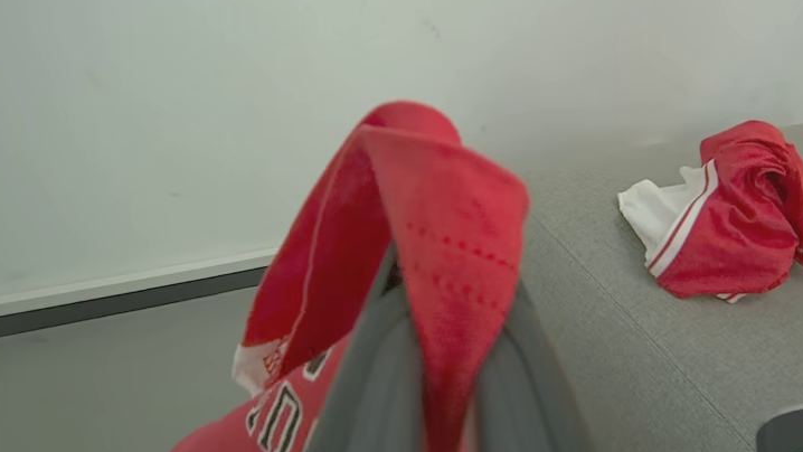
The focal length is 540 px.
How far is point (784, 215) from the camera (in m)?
0.511
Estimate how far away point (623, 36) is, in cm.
97.3
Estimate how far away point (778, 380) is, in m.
0.449
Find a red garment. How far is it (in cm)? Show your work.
Location: (753, 226)
Opposite edges: (700, 144), (764, 291)
Size in pixels = sqrt((764 - 700)**2 + (291 - 144)**2) = 160 px
Actual size ~ 16.0 cm
Distance = focal length * actual size / size in pixels = 540 * 16.0 / 160 = 54.0 cm
